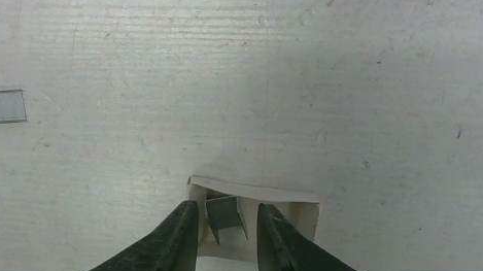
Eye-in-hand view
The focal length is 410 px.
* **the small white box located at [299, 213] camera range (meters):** 0.168
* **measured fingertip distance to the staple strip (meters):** 0.019
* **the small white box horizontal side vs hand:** right
